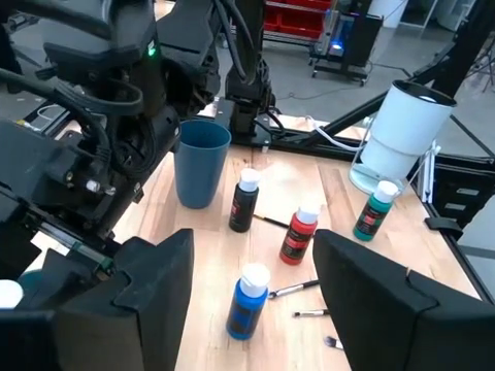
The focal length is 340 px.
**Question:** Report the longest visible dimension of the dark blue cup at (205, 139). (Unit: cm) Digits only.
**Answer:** 13.8

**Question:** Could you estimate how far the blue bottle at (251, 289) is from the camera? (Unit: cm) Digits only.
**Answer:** 32.3

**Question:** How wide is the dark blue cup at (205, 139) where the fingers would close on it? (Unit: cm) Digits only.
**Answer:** 7.1

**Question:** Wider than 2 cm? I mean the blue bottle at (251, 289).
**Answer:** yes

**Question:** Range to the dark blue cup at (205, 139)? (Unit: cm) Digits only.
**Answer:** 52.0

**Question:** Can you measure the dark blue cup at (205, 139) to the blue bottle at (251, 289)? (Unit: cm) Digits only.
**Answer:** 26.8

